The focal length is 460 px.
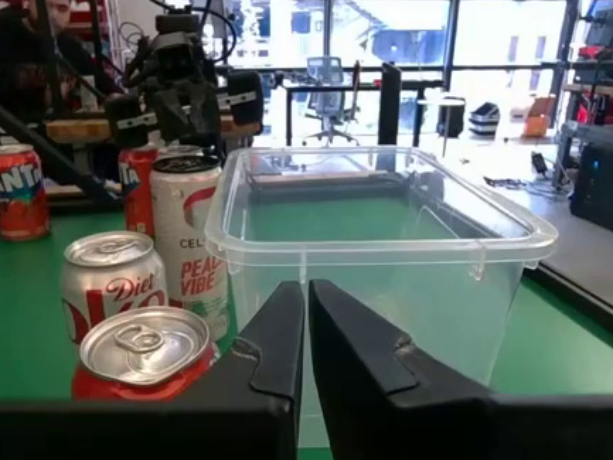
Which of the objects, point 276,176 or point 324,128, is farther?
point 324,128

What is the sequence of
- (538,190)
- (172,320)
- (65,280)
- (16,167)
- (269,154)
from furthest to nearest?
1. (538,190)
2. (16,167)
3. (269,154)
4. (65,280)
5. (172,320)

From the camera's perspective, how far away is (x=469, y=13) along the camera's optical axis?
143.56 inches

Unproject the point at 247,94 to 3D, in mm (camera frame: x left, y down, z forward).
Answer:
(73, -164, 553)

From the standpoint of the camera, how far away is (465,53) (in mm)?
3721

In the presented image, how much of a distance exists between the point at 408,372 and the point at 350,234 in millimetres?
347

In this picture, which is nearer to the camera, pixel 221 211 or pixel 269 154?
pixel 221 211

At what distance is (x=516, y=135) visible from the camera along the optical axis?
3824 millimetres

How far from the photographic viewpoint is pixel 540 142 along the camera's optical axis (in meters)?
3.752

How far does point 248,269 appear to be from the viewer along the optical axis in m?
0.218

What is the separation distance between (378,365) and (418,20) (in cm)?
401.5

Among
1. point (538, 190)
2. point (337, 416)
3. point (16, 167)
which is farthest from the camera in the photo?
point (538, 190)

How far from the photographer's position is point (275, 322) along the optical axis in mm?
82

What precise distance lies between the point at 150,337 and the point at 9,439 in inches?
7.75

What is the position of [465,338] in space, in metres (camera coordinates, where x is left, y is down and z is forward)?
(-0.083, 0.058, 0.250)

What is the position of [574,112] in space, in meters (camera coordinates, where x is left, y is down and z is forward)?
(-1.862, -0.821, 3.352)

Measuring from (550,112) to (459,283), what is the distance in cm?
407.4

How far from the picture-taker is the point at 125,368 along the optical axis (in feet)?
0.659

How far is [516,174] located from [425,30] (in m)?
1.340

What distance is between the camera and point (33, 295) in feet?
1.525

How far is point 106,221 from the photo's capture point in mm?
672

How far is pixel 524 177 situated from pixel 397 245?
3410mm

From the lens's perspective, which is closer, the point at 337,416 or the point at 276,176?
the point at 337,416
